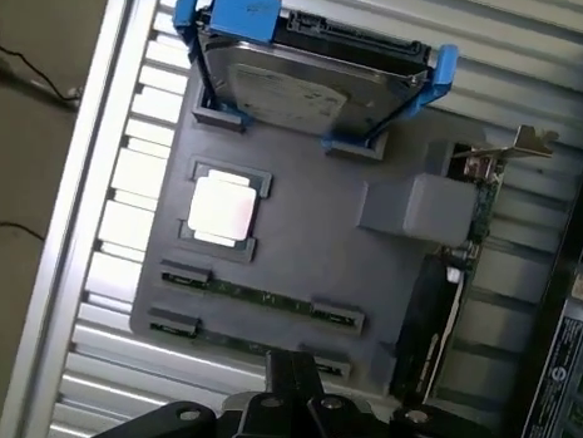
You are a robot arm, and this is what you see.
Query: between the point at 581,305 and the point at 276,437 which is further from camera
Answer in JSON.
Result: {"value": "point at 581,305"}
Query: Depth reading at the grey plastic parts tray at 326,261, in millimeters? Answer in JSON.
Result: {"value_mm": 357}
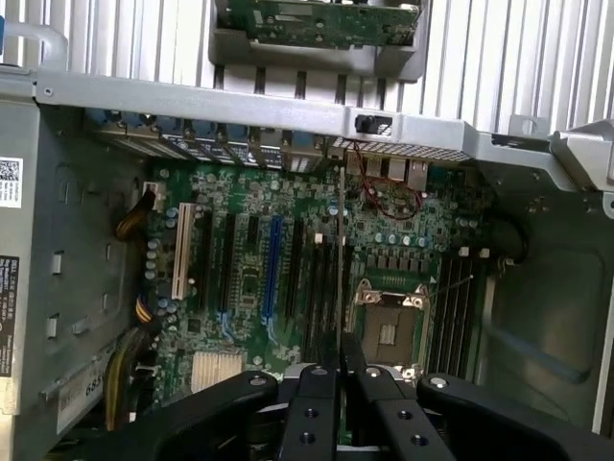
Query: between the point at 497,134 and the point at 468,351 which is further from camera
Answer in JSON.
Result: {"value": "point at 468,351"}
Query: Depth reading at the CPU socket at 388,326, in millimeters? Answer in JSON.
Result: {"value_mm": 360}
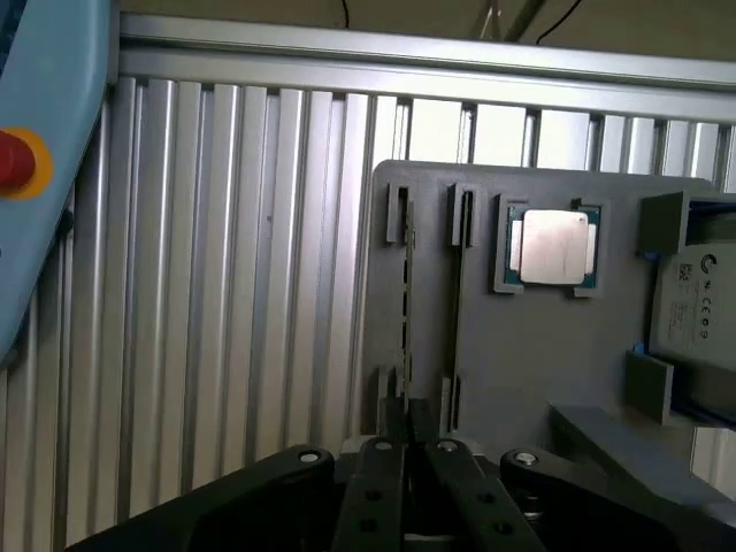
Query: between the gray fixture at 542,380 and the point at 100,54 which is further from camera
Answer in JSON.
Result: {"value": "gray fixture at 542,380"}
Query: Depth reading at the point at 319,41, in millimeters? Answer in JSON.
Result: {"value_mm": 271}
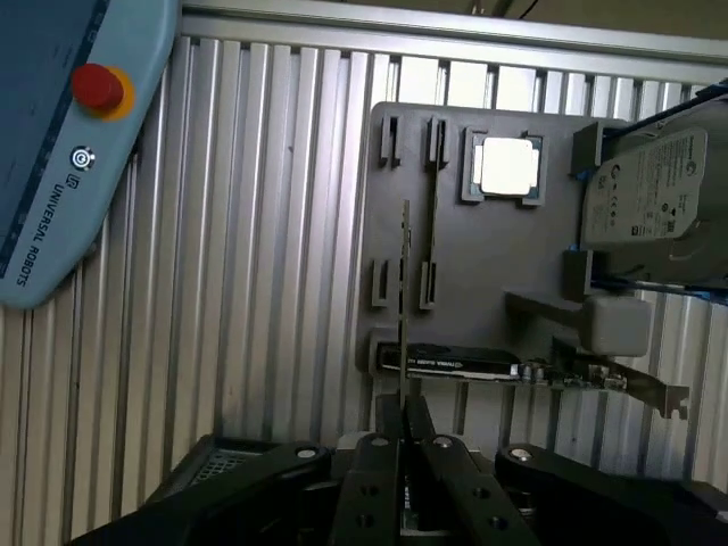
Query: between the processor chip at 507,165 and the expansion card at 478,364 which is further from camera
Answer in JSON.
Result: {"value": "processor chip"}
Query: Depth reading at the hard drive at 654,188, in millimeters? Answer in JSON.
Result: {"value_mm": 270}
